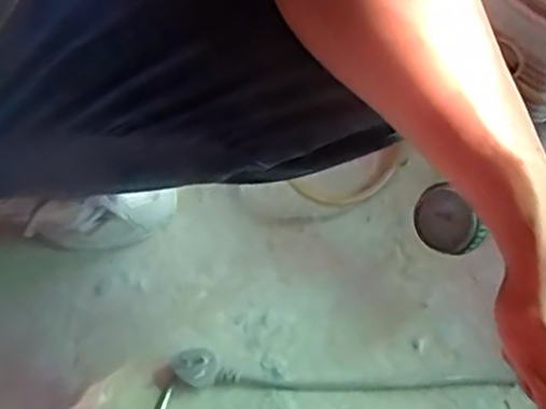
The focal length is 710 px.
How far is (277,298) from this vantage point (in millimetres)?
693

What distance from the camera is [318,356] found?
0.66 meters

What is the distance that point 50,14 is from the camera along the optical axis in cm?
45.4

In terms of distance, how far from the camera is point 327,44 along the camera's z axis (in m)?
0.39

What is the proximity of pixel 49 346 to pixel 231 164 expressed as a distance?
33.7 centimetres

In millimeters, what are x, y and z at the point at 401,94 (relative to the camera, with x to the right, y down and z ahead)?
(69, -59, 375)

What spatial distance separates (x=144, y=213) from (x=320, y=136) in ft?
1.06

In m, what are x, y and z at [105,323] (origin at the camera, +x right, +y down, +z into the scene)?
(-0.159, 0.114, 0.691)

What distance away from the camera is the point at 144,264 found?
720 millimetres

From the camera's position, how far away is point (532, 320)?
1.270 ft

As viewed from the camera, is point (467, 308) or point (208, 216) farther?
point (208, 216)

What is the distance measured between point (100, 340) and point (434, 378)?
0.31 meters

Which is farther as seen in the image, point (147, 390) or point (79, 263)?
point (79, 263)

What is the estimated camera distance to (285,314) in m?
0.68

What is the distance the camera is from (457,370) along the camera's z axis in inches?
24.76

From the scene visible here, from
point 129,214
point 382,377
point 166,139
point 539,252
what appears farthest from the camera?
point 129,214

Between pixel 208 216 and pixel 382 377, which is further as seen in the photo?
pixel 208 216

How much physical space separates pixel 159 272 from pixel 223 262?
64 millimetres

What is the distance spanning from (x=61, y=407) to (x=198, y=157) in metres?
0.32

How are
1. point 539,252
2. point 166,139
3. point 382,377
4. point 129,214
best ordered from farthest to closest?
point 129,214, point 382,377, point 166,139, point 539,252

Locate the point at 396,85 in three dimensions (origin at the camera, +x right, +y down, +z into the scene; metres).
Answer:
(0.066, -0.063, 0.372)

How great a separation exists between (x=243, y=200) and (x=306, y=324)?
0.15 m

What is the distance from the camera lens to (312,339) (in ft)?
2.19
